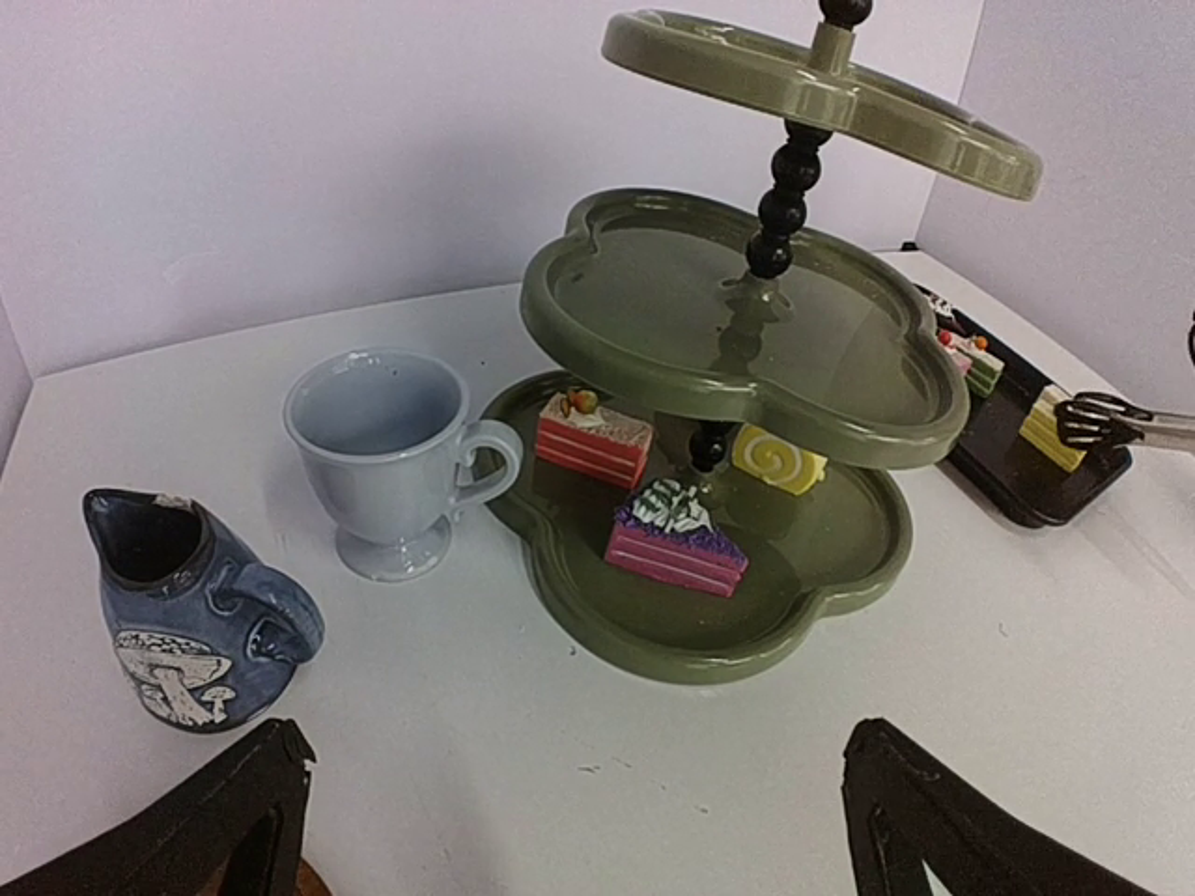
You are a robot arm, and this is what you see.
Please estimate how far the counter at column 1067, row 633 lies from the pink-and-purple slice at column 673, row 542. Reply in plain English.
Straight line: 28.3 centimetres.

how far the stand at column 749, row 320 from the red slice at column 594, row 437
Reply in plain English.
Around 12.4 centimetres, point to point.

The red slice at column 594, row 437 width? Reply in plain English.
Approximately 4.0 centimetres.

